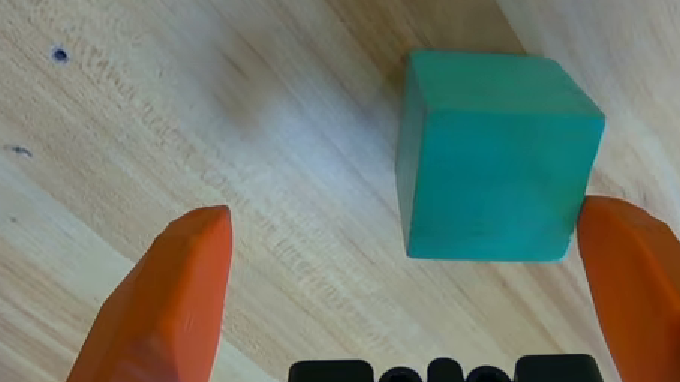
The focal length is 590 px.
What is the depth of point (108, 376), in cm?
8.6
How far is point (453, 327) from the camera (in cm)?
21.5
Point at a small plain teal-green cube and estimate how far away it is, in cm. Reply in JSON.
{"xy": [501, 132], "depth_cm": 13.1}
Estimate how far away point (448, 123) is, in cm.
12.9
